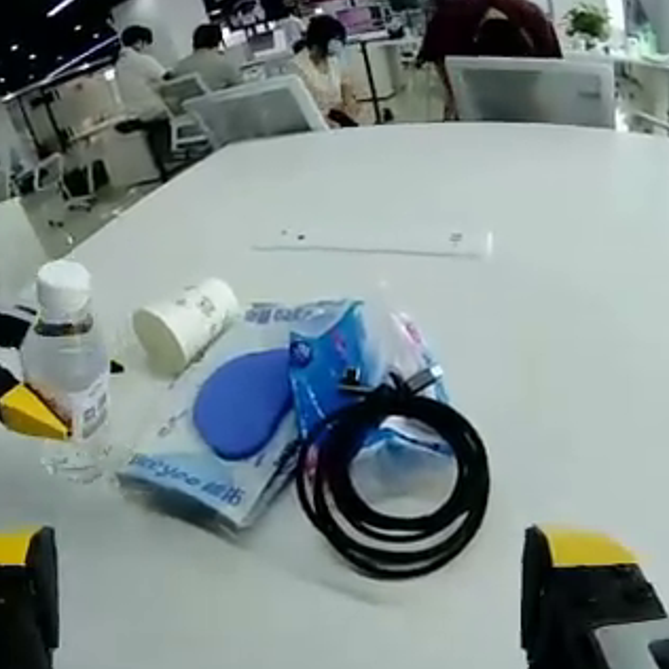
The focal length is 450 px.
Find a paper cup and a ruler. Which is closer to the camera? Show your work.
Paper cup: pixel (189, 327), depth ≈ 40.4 cm
Ruler: pixel (384, 242), depth ≈ 52.2 cm
Compare the depths: 40.4 < 52.2
Answer: paper cup
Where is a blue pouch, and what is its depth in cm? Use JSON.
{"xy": [242, 403], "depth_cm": 34.9}
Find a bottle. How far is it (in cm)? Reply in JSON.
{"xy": [68, 373], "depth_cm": 25.0}
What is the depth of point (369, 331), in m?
0.31
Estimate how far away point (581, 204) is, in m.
0.49
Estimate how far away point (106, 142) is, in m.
4.22
